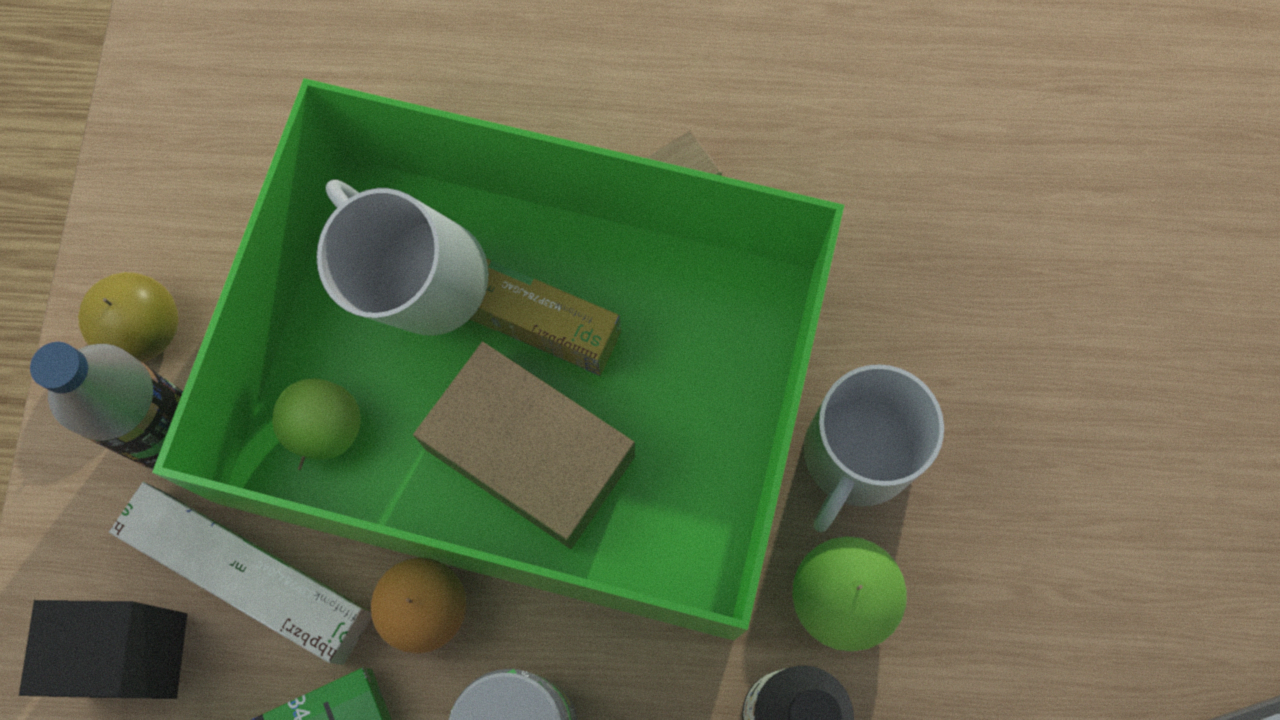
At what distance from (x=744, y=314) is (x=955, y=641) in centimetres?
29.0

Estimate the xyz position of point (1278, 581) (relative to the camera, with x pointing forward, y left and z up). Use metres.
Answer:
(0.866, -0.470, -0.163)

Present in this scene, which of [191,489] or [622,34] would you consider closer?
[191,489]

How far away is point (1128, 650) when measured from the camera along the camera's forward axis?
0.853 metres

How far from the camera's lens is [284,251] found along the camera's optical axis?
884mm

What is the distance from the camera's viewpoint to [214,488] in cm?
76.8

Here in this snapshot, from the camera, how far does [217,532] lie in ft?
2.749

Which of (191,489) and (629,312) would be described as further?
(629,312)

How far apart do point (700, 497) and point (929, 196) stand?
1.021ft

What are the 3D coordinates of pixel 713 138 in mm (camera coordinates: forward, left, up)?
(971, -61, 183)

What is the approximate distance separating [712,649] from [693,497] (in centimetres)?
11.1

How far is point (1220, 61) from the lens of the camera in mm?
990

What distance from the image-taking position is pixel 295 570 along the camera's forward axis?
0.831 metres

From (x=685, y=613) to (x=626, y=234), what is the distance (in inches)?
13.01

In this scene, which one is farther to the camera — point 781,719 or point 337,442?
point 337,442

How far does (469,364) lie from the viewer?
2.818 feet

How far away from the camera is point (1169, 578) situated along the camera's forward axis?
867 millimetres
